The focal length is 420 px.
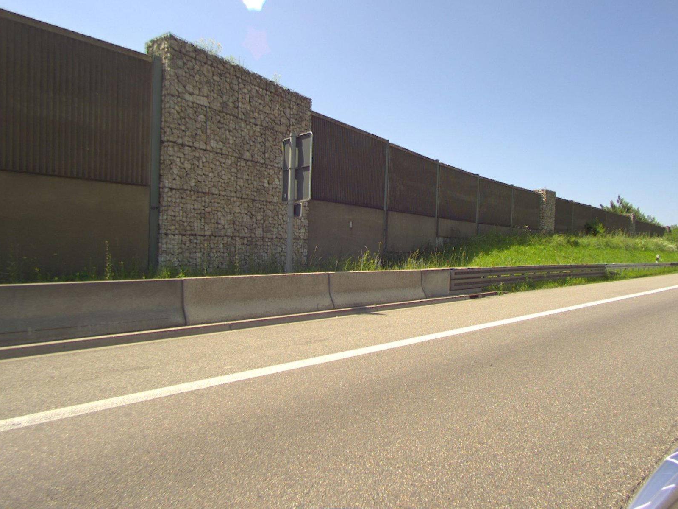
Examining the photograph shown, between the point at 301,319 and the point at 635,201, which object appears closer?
the point at 301,319

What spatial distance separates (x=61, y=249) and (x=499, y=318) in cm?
917

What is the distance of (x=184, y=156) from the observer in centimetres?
974

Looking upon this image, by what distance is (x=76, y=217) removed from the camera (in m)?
8.44

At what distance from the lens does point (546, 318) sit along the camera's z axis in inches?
365

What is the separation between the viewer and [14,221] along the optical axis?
7793 mm

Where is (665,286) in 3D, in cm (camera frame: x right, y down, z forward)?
(1388, 130, 1780)

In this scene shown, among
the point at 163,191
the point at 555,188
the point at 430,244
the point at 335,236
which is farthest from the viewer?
the point at 555,188

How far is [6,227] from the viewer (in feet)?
25.3

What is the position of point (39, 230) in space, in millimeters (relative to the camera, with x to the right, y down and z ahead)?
(-5706, -441, 8037)

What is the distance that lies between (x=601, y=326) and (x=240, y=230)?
8553 mm

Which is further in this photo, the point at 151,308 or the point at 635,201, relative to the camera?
the point at 635,201

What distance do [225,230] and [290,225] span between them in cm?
173

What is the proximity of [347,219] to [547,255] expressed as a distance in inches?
649

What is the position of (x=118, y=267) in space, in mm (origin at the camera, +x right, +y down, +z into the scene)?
(-4590, 263, 8766)

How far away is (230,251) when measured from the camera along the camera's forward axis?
10.9 meters

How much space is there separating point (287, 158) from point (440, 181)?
1264 centimetres

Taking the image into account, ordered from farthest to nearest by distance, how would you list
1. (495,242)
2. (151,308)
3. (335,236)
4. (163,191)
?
(495,242) > (335,236) > (163,191) > (151,308)

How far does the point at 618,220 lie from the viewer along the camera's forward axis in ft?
151

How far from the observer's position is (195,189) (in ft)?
32.8

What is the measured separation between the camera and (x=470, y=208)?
24368 millimetres

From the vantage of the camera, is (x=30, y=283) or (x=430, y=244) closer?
(x=30, y=283)

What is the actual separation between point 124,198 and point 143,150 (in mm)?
1127
